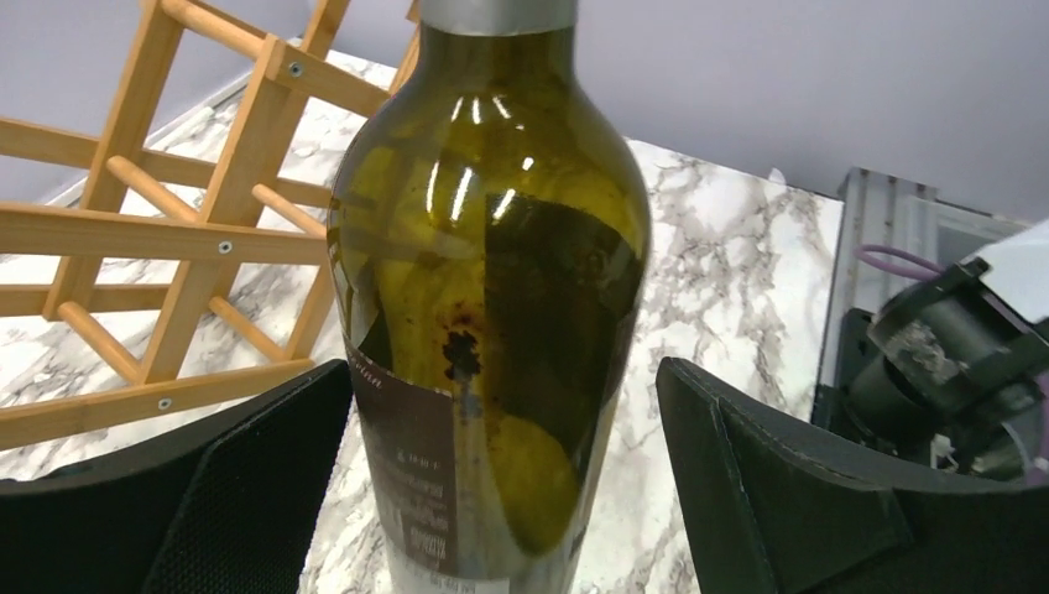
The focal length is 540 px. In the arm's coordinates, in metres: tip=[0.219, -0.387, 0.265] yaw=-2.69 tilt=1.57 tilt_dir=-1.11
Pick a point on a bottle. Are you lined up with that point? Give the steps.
Bottle: at (490, 225)
Where the gripper would land if lowered straight down: (503, 371)
Offset right in the image ≈ -0.002 m
Offset up in the image ≈ -0.011 m (measured parallel to the ground, though from here the point appears above the landing spot)
Image right, in the arm's axes = (cos(yaw), sin(yaw)) = (cos(-2.69), sin(-2.69)) = (-0.900, -0.436)
Image up, in the arm's axes = (-sin(yaw), cos(yaw)) = (0.436, -0.900)
Move = offset right × image right + offset up × image up = -0.002 × (-0.900, -0.436) + (-0.011) × (0.436, -0.900) = (-0.003, 0.011) m
Goal = tip + move = (0.219, -0.387) + (-0.003, 0.011) = (0.216, -0.376) m
Distance to move = √((-0.003)² + 0.011²) = 0.011 m
Lined up (within 0.02 m)? 0.011 < 0.02, so yes
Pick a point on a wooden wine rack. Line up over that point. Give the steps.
Wooden wine rack: at (213, 238)
Where the gripper would land if lowered straight down: (503, 371)
Offset right in the image ≈ -0.160 m
Offset up in the image ≈ 0.130 m
Image right, in the arm's axes = (cos(yaw), sin(yaw)) = (cos(-2.69), sin(-2.69)) = (-0.900, -0.436)
Image up, in the arm's axes = (-sin(yaw), cos(yaw)) = (0.436, -0.900)
Move = offset right × image right + offset up × image up = -0.160 × (-0.900, -0.436) + 0.130 × (0.436, -0.900) = (0.201, -0.047) m
Goal = tip + move = (0.219, -0.387) + (0.201, -0.047) = (0.420, -0.434) m
Distance to move = √(0.201² + (-0.047)²) = 0.206 m
Lined up before moving (within 0.02 m)? 0.206 ≥ 0.02, so no
